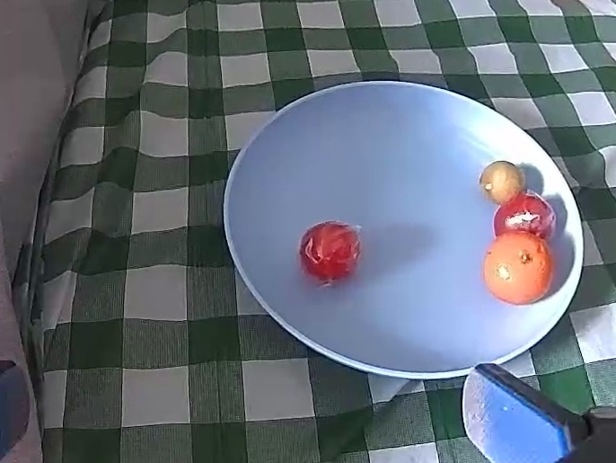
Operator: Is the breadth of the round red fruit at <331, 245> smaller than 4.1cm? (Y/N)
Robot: Y
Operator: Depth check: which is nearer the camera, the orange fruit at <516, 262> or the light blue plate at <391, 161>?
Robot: orange fruit
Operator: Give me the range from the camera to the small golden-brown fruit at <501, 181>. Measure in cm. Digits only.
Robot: 35.3
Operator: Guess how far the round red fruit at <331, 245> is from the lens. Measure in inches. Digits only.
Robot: 12.7
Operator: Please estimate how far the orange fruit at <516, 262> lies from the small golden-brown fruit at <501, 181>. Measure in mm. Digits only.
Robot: 58
